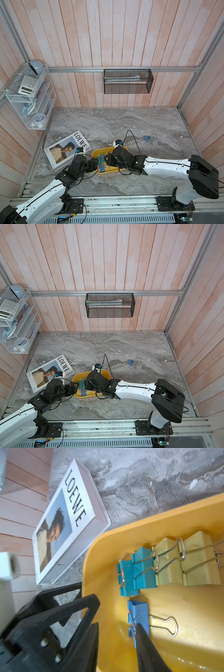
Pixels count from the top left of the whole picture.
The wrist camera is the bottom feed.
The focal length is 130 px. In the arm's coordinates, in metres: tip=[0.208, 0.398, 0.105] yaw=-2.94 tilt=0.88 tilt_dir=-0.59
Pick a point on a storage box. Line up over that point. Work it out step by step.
Storage box: pixel (216, 506)
Where the gripper would land: (163, 606)
Offset right in the image ≈ 0.064 m
Offset up in the image ≈ 0.088 m
Image right, in the arm's axes = (cos(yaw), sin(yaw)) = (cos(-2.94), sin(-2.94)) = (-0.980, -0.200)
Image up, in the arm's axes = (-sin(yaw), cos(yaw)) = (0.200, -0.980)
Move = offset right × image right + offset up × image up = 0.064 × (-0.980, -0.200) + 0.088 × (0.200, -0.980) = (-0.045, -0.099) m
New position = tip + move = (0.208, 0.398) + (-0.045, -0.099) = (0.163, 0.299) m
Distance to move = √((-0.045)² + (-0.099)²) = 0.109 m
Lined up already (within 0.02 m)? 0.109 ≥ 0.02, so no
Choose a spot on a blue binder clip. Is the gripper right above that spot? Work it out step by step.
Blue binder clip: pixel (138, 613)
Where the gripper would land: (163, 606)
Offset right in the image ≈ -0.027 m
Offset up in the image ≈ -0.009 m
Image right, in the arm's axes = (cos(yaw), sin(yaw)) = (cos(-2.94), sin(-2.94)) = (-0.980, -0.200)
Image up, in the arm's axes = (-sin(yaw), cos(yaw)) = (0.200, -0.980)
Move = offset right × image right + offset up × image up = -0.027 × (-0.980, -0.200) + (-0.009) × (0.200, -0.980) = (0.025, 0.014) m
New position = tip + move = (0.208, 0.398) + (0.025, 0.014) = (0.233, 0.412) m
Distance to move = √(0.025² + 0.014²) = 0.029 m
Lined up (within 0.02 m)? 0.029 ≥ 0.02, so no
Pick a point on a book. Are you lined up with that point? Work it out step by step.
Book: pixel (65, 525)
Where the gripper would land: (163, 606)
Offset right in the image ≈ -0.195 m
Offset up in the image ≈ 0.138 m
Image right, in the arm's axes = (cos(yaw), sin(yaw)) = (cos(-2.94), sin(-2.94)) = (-0.980, -0.200)
Image up, in the arm's axes = (-sin(yaw), cos(yaw)) = (0.200, -0.980)
Move = offset right × image right + offset up × image up = -0.195 × (-0.980, -0.200) + 0.138 × (0.200, -0.980) = (0.219, -0.096) m
New position = tip + move = (0.208, 0.398) + (0.219, -0.096) = (0.427, 0.302) m
Distance to move = √(0.219² + (-0.096)²) = 0.239 m
Lined up (within 0.02 m)? 0.239 ≥ 0.02, so no
